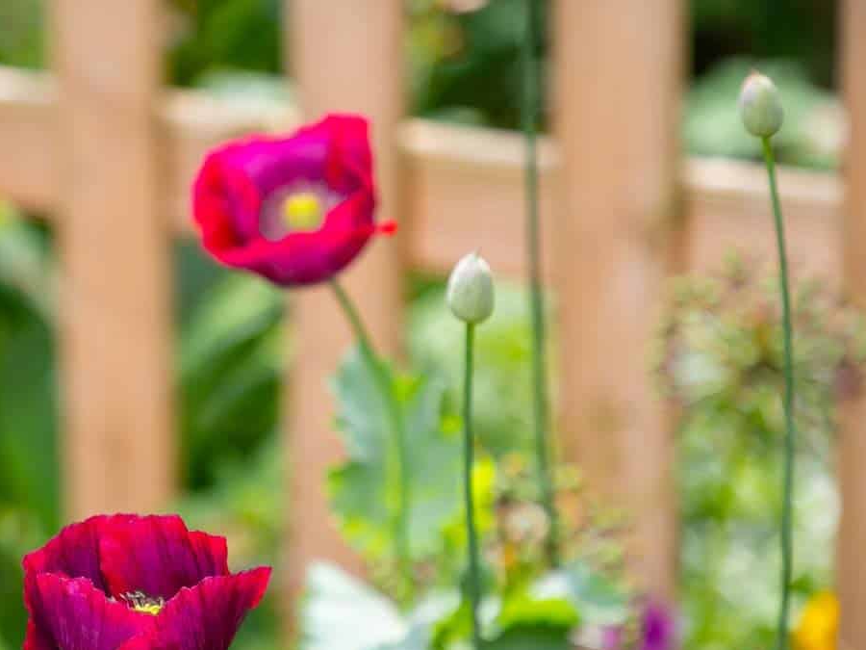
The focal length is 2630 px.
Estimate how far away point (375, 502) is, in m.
1.348
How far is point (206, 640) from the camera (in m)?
1.044
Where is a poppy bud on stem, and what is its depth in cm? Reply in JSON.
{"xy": [762, 126], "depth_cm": 109.5}
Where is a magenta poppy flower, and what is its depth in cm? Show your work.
Location: (132, 609)
Endpoints: (28, 625), (265, 588)
Size in the image = √((265 − 28)² + (625 − 588)²) = 240 px
Real size ≈ 9.6 cm
Distance = focal length × real size ÷ size in the image = 2630 × 9.6 ÷ 240 = 105.2 cm
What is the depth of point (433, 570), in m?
1.442
